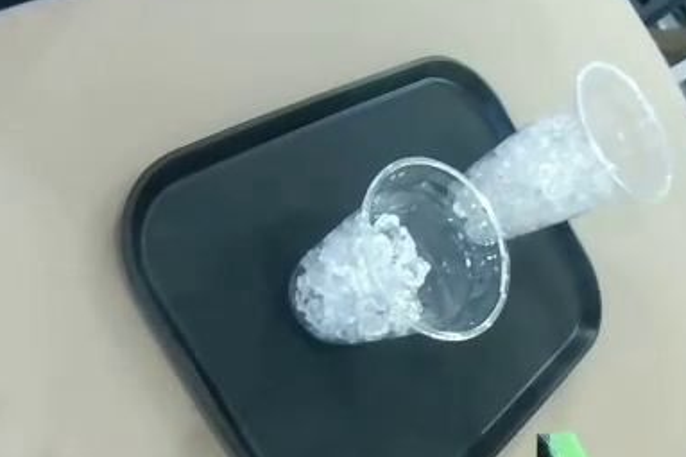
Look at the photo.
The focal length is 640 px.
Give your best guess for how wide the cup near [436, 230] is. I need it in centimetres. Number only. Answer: 10.8
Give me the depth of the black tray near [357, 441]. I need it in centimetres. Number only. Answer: 39.0
